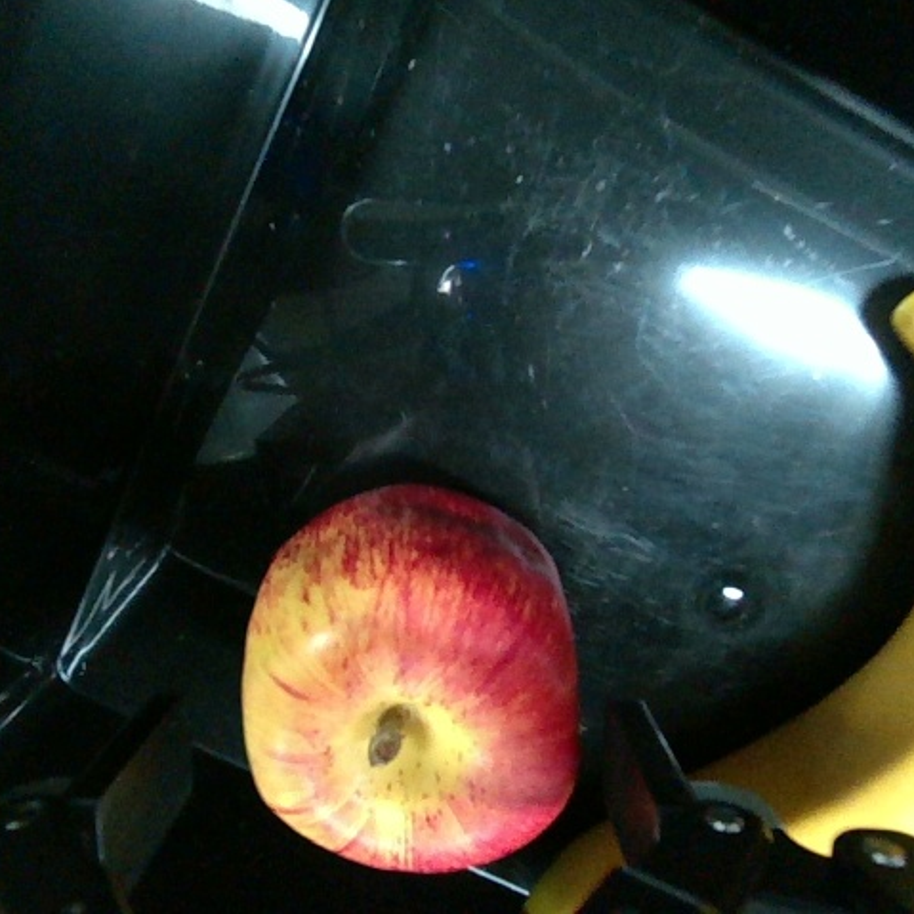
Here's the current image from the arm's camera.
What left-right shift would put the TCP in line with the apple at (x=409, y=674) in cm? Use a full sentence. The left-right offset of the apple at (x=409, y=674) with respect to the end effector is 0.5 cm right.
